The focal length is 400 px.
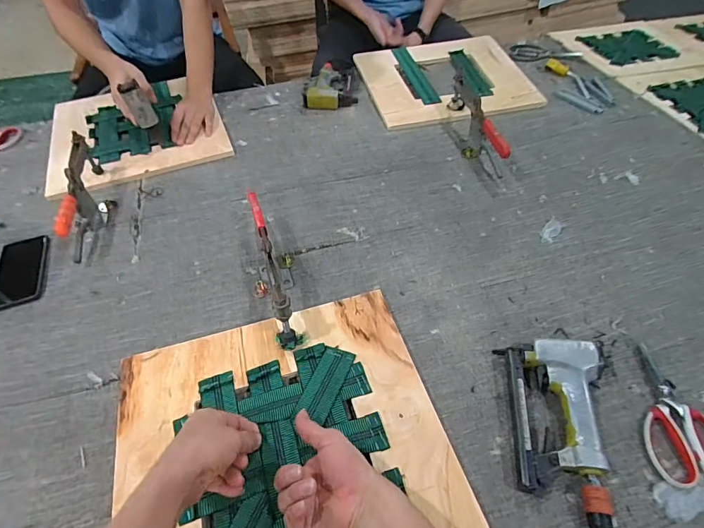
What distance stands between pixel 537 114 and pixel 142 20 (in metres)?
1.125

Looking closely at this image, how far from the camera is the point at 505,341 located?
0.596m

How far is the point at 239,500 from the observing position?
1.548 ft

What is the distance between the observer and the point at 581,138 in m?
0.897

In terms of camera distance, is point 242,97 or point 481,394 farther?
point 242,97

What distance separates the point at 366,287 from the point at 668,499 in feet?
1.531

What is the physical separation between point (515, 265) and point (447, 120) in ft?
1.528

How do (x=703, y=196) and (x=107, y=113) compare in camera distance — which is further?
(x=107, y=113)

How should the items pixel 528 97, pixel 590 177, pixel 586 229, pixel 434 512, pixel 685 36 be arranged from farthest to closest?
pixel 685 36
pixel 528 97
pixel 590 177
pixel 586 229
pixel 434 512

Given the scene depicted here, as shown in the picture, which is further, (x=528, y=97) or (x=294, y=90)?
(x=294, y=90)

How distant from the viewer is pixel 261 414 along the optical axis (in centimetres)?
52.9

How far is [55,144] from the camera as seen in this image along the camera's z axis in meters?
0.980

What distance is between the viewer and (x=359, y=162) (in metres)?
0.903

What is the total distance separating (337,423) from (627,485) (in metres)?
0.354

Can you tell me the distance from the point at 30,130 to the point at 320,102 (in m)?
0.742

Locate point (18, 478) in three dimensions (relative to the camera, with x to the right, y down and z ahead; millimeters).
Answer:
(-418, 271, 514)

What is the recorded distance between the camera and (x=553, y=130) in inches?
36.60

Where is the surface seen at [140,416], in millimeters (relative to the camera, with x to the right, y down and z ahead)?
(-282, 204, 544)

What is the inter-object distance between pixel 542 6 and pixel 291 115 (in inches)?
62.39

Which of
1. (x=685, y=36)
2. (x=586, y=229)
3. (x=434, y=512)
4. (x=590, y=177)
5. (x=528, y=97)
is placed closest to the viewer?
(x=434, y=512)

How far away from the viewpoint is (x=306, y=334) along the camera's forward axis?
1.985 feet

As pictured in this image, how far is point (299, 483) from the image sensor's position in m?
0.415

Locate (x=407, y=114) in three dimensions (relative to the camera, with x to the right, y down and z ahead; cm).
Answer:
(14.0, -37.6, 100.2)
